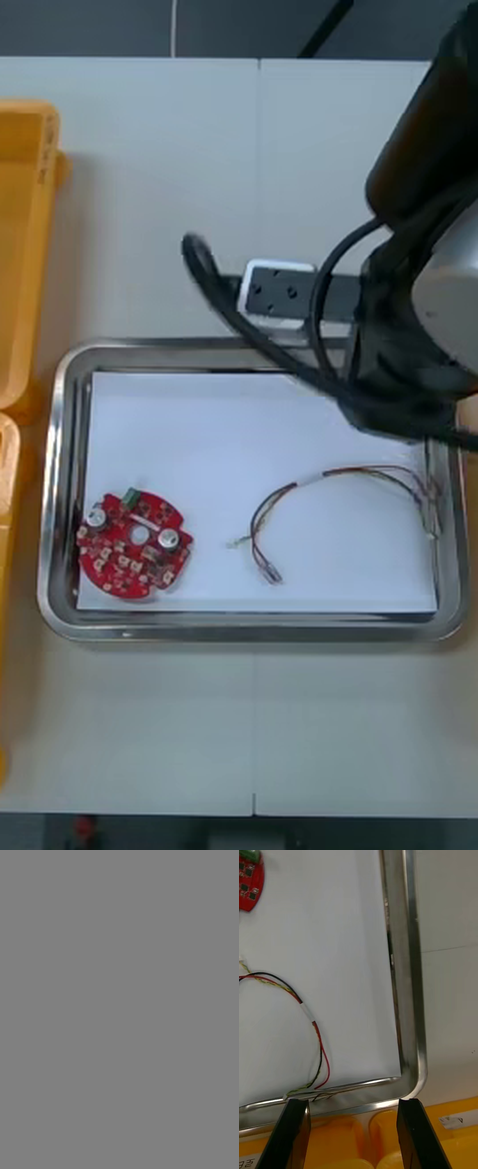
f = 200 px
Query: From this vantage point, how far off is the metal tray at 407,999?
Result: 0.209 meters
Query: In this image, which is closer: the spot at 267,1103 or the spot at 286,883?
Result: the spot at 286,883
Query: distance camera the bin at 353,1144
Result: 0.228 meters
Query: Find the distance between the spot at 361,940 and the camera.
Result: 0.209 meters
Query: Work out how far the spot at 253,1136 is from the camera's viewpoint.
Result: 0.255 meters
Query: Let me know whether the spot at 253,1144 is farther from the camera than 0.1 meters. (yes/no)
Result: yes
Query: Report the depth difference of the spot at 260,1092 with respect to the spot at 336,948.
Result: 0.032 meters
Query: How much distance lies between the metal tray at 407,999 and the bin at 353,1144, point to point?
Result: 0.179 meters
